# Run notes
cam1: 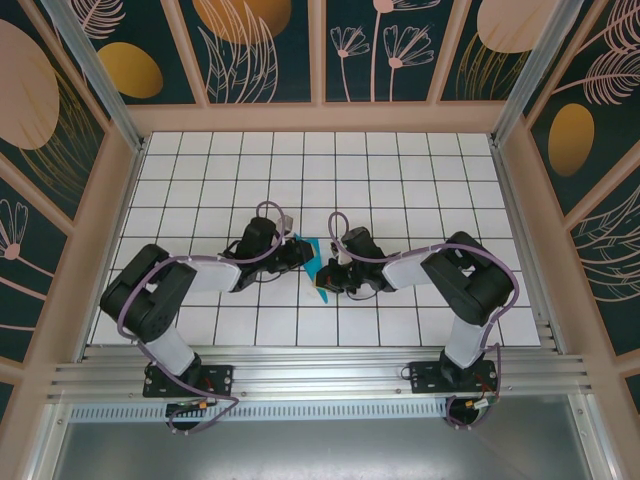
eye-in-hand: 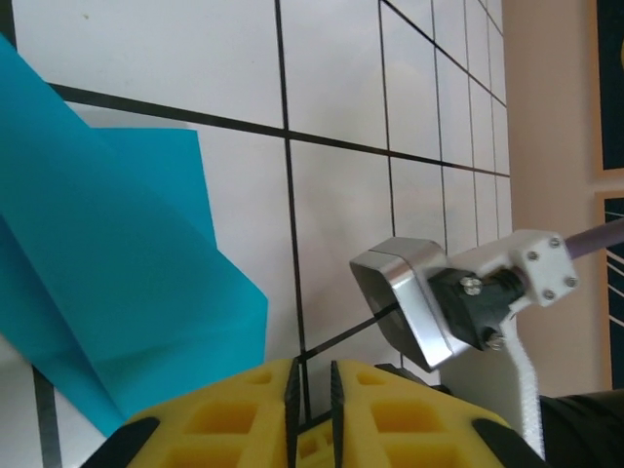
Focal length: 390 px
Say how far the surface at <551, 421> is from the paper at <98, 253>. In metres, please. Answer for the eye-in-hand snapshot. about 0.170 meters
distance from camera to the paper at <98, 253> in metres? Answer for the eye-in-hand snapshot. about 0.098 meters
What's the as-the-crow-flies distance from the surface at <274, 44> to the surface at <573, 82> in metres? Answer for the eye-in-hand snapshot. about 0.572 meters
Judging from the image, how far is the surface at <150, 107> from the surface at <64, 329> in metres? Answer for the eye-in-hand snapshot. about 0.069 meters
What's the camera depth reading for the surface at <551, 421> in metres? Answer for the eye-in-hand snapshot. about 0.149 meters
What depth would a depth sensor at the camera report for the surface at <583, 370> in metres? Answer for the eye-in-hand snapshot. about 0.589 meters
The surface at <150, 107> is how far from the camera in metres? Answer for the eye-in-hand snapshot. about 0.119 meters
